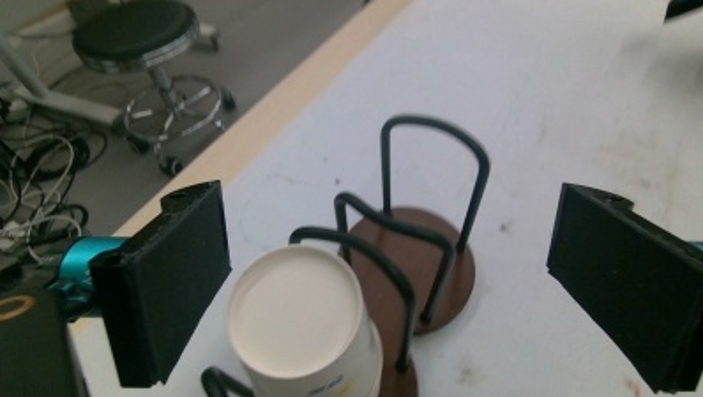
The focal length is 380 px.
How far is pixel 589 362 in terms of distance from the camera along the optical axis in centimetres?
26.5

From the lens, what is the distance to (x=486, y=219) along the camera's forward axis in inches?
13.59

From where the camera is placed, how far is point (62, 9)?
5.642 ft

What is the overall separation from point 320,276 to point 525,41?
0.518 metres

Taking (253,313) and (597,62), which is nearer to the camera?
(253,313)

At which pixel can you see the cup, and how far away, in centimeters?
[304,332], 15.2 centimeters

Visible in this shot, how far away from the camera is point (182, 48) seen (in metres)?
1.055

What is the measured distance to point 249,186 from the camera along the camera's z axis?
1.253ft

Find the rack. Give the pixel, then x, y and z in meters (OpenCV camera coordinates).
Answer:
[421,249], at (0.057, 0.042, 0.316)

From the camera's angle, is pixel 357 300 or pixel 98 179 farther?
pixel 98 179

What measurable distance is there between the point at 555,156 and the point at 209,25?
6.050 ft

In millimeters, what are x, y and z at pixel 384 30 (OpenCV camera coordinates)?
(49, -250, 568)

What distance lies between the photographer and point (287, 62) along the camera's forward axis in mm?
1594

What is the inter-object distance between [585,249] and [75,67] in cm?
208.6

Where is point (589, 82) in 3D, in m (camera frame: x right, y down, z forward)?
(0.296, -0.145, 0.471)

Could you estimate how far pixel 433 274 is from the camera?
0.987ft

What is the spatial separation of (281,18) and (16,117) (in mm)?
1164

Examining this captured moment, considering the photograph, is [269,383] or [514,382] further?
[514,382]

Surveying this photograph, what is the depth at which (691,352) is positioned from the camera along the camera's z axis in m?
0.064
